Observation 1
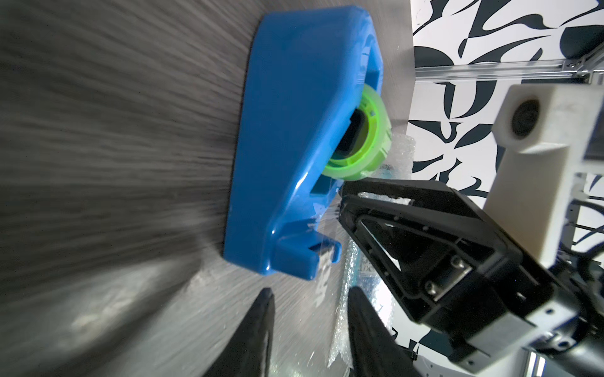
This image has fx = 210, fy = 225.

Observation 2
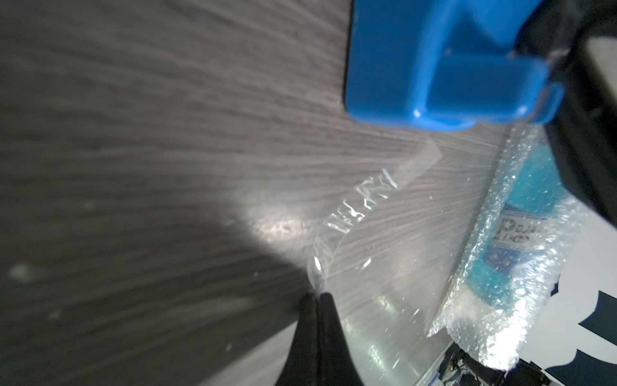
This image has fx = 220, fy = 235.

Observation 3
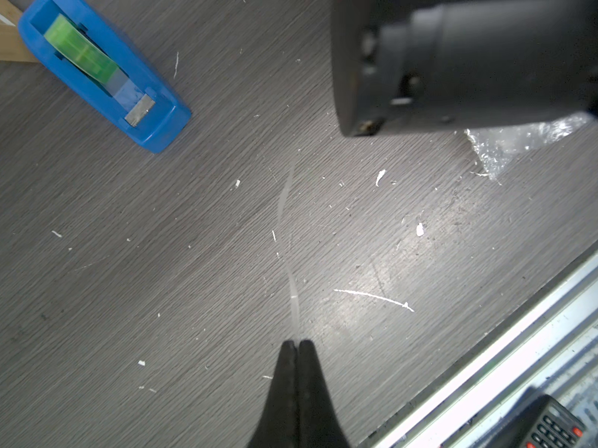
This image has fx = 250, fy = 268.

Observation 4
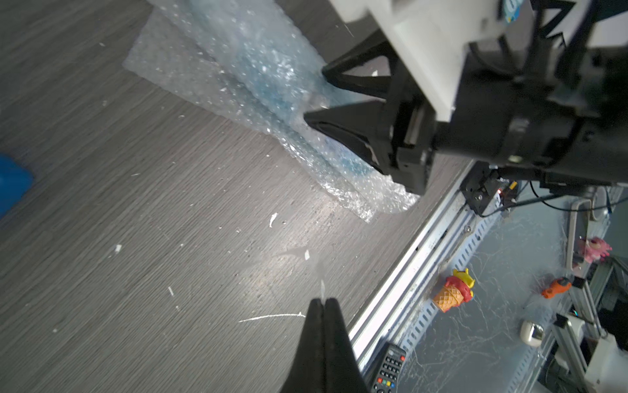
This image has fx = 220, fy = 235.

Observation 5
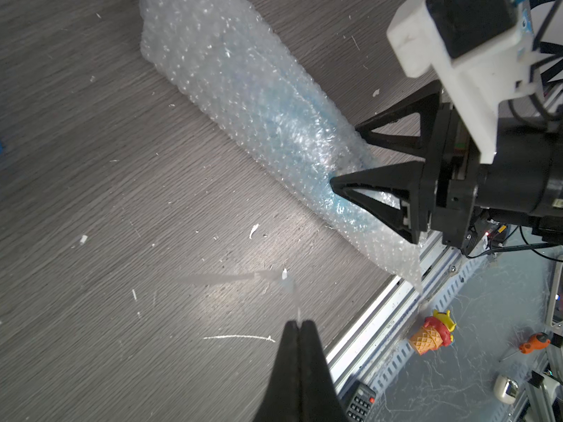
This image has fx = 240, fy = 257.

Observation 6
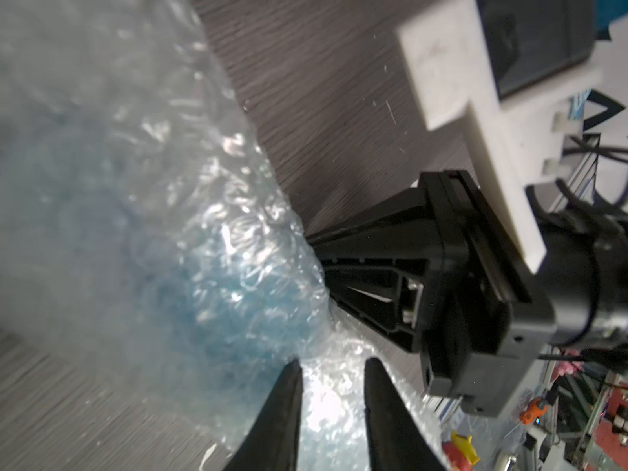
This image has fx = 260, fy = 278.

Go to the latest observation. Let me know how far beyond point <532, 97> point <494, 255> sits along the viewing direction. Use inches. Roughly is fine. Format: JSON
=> {"estimate_in": 1}
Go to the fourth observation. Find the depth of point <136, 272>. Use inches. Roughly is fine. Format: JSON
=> {"estimate_in": 8}
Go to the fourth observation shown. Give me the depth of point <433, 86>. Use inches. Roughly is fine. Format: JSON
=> {"estimate_in": 4}
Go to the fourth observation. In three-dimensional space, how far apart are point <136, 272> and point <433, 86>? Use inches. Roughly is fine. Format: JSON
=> {"estimate_in": 10}
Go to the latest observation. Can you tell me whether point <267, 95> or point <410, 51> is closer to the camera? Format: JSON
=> {"estimate": "point <410, 51>"}
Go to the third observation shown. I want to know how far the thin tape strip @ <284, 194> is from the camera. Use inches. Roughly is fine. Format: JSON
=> {"estimate_in": 9}
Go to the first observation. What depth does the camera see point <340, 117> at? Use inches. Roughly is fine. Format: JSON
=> {"estimate_in": 3}
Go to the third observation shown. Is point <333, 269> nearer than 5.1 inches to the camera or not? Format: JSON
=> {"estimate": false}
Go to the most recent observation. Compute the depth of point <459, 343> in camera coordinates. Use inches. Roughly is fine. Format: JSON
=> {"estimate_in": 4}
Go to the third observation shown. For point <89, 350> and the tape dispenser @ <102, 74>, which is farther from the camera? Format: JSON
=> {"estimate": "point <89, 350>"}
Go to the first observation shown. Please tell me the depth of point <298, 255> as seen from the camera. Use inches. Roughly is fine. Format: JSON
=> {"estimate_in": 3}
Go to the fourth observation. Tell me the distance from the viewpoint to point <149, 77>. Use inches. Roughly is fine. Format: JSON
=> {"estimate_in": 7}
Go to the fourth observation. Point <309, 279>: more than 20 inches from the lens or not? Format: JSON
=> {"estimate": false}
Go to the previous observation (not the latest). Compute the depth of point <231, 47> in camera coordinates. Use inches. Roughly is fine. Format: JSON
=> {"estimate_in": 6}
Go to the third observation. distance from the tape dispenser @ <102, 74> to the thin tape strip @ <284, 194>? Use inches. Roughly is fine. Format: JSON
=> {"estimate_in": 7}
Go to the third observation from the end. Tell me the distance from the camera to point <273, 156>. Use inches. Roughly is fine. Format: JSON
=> {"estimate_in": 9}
